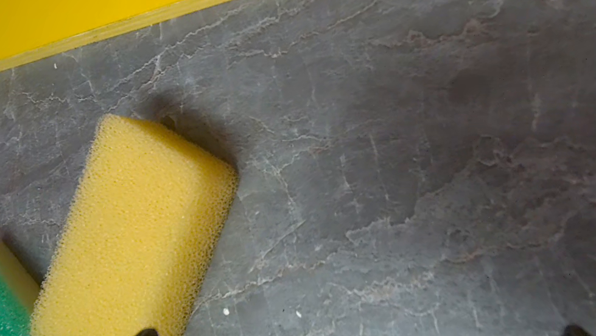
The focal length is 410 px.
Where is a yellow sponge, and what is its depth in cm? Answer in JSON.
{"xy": [151, 203], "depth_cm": 18.0}
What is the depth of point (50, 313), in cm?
19.8
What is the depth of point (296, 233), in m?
0.180
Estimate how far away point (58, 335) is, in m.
0.195
